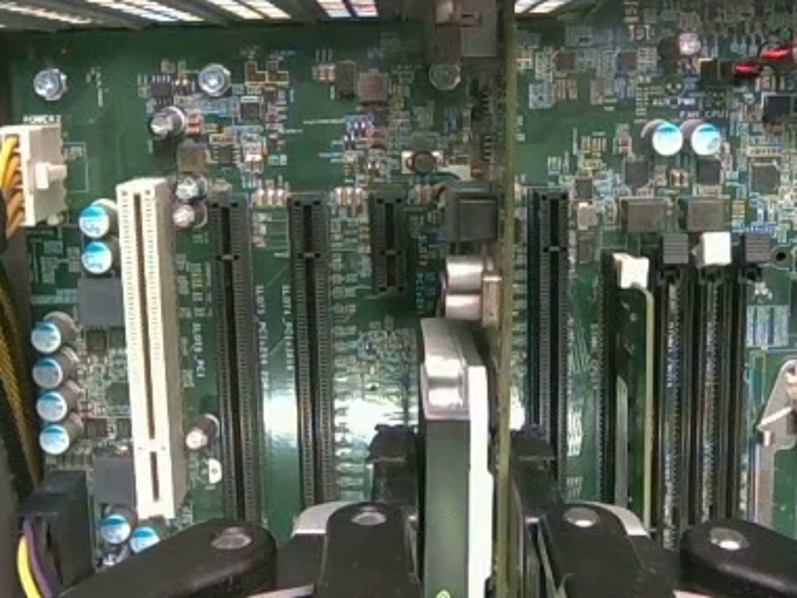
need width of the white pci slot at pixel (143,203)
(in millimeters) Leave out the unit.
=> 13
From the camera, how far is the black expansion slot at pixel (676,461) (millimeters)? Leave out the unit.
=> 222
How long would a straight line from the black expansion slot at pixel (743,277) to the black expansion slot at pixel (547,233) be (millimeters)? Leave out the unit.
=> 52
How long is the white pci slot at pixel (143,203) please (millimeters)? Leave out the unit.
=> 86
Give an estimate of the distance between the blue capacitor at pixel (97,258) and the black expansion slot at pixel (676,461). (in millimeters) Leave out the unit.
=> 162
